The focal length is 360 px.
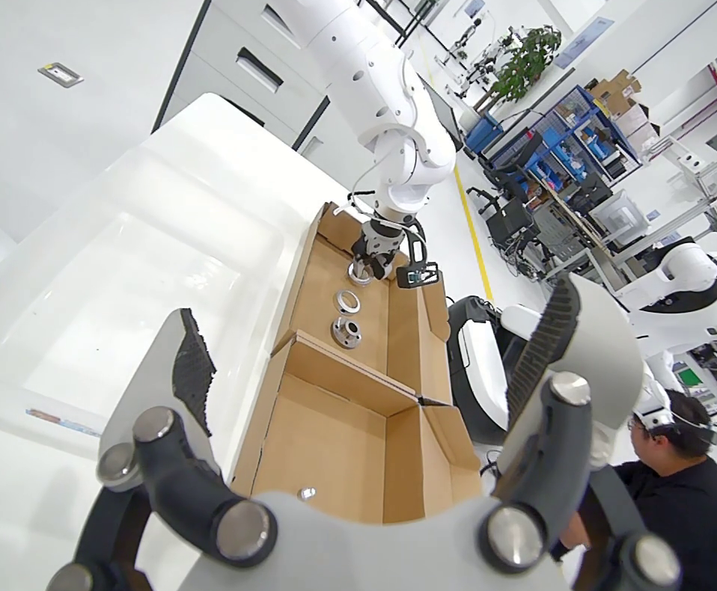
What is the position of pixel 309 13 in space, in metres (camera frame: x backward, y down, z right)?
(-0.397, -0.318, -0.058)

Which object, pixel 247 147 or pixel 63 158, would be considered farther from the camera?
pixel 63 158

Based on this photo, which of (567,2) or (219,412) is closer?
(219,412)

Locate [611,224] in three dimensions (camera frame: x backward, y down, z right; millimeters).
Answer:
(-4038, -855, 3007)

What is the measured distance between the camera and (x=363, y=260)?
2.130 feet

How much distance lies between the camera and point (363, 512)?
44.9 centimetres

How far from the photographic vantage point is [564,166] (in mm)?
4058

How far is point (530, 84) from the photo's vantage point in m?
4.473

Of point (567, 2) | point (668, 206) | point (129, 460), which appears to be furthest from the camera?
point (567, 2)

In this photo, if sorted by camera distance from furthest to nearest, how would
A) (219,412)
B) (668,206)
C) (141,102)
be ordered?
(668,206) → (141,102) → (219,412)

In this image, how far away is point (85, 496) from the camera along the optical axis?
0.302 metres

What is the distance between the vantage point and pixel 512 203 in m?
4.024

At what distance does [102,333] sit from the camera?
0.379 meters

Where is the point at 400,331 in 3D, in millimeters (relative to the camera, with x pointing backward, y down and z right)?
(-662, 66, 71)

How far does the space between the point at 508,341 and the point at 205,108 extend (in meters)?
1.646

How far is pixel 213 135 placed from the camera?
2.256ft

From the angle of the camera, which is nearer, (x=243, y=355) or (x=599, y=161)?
(x=243, y=355)

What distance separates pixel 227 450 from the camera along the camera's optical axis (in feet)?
1.289

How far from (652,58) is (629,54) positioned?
0.313 meters

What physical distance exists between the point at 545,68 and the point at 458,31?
2.229 meters

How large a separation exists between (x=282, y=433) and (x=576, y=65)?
5453 millimetres

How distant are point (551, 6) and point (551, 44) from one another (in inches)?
80.58

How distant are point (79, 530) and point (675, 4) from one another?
239.62 inches
